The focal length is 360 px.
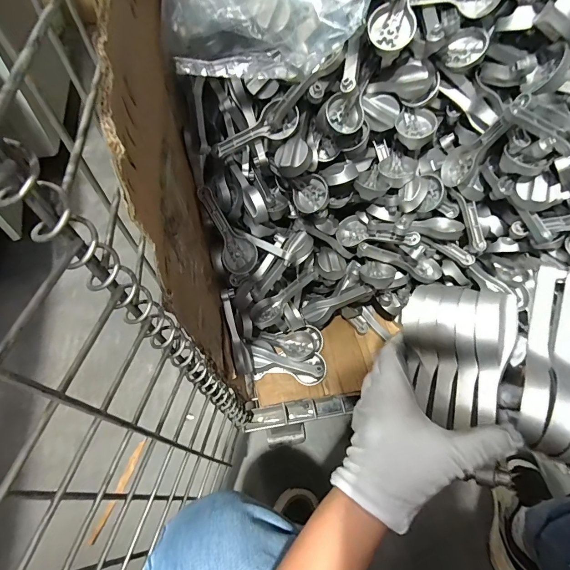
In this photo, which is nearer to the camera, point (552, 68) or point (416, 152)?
point (552, 68)

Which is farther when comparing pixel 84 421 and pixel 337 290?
pixel 84 421

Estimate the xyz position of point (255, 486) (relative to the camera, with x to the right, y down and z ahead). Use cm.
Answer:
(-5.6, 38.1, 67.9)

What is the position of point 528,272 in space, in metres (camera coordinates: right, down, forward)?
(0.394, -0.021, 0.580)

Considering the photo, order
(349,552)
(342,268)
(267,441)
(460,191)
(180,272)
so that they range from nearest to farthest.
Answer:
(349,552) < (180,272) < (460,191) < (342,268) < (267,441)

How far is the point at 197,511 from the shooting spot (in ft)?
0.998

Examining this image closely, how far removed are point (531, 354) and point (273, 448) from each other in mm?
542

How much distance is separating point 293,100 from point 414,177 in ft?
0.698

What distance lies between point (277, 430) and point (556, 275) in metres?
0.548

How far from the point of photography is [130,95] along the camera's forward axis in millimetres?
275

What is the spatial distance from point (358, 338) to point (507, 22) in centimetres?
50.4

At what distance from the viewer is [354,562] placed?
8.64 inches

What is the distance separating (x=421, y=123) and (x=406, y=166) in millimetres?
62

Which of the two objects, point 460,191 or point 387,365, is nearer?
point 387,365

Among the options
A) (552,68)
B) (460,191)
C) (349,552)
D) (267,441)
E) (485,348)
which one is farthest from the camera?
(267,441)

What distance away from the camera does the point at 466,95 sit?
20.00 inches

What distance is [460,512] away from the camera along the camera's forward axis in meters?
0.640

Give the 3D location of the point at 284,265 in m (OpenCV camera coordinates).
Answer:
(-0.001, -0.031, 0.568)

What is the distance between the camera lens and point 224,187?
579 millimetres

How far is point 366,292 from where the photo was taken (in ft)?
1.937

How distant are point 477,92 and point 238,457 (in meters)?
0.727

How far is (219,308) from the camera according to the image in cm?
53.7

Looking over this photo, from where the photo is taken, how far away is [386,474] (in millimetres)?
230
